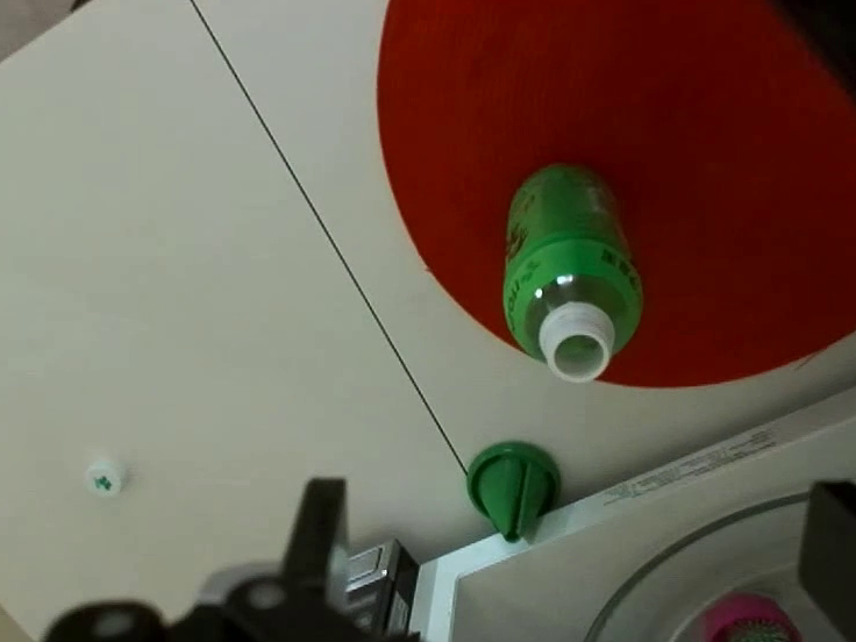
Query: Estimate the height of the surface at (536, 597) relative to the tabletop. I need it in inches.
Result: approx. 2.5 inches
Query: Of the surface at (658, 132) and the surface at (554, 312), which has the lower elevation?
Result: the surface at (658, 132)
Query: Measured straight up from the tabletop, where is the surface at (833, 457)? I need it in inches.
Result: approx. 2.2 inches
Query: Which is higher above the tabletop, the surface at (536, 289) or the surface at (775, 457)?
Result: the surface at (536, 289)
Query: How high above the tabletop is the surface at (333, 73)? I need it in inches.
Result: approx. 0.0 inches
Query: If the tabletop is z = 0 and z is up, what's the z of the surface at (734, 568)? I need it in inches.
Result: approx. 2.9 inches
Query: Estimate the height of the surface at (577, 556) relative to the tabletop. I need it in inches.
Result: approx. 2.4 inches
